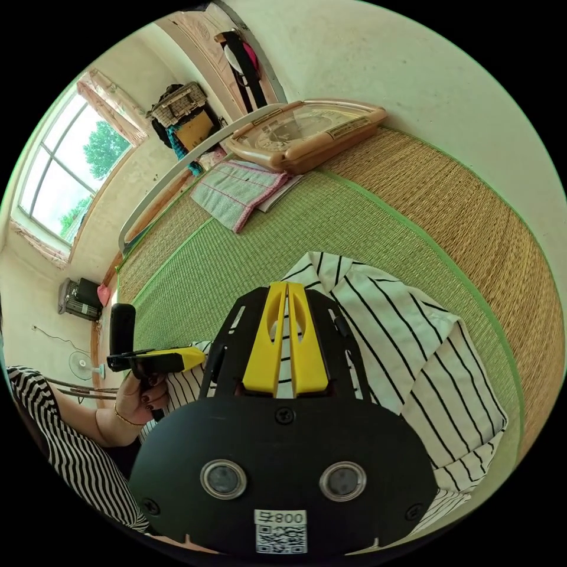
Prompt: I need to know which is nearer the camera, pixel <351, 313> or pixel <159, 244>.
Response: pixel <351, 313>

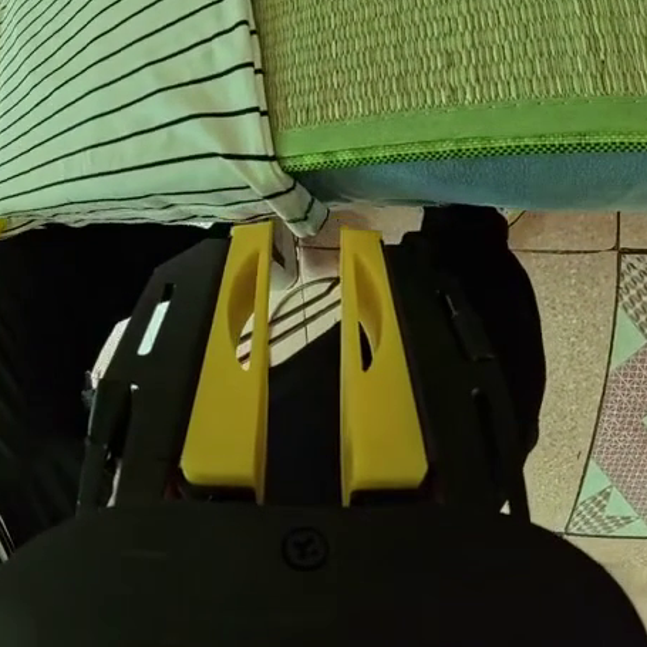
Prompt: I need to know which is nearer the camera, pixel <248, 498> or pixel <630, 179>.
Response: pixel <248, 498>

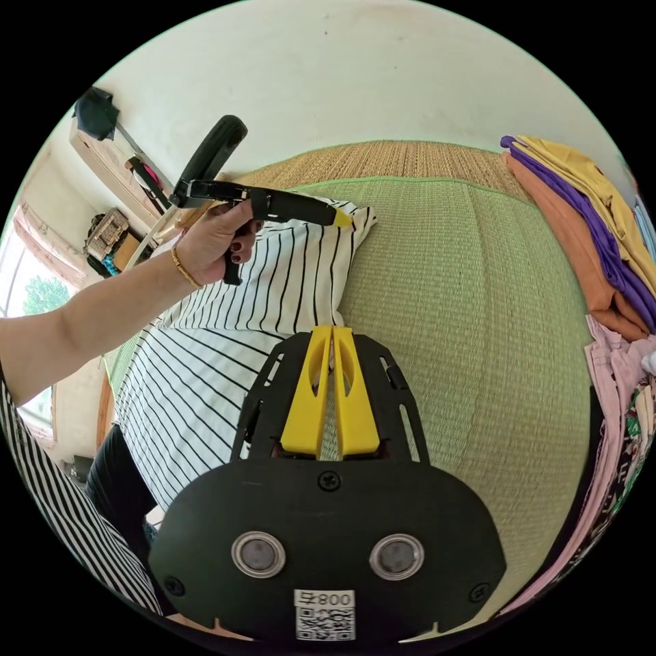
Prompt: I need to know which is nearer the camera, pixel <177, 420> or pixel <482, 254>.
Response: pixel <482, 254>

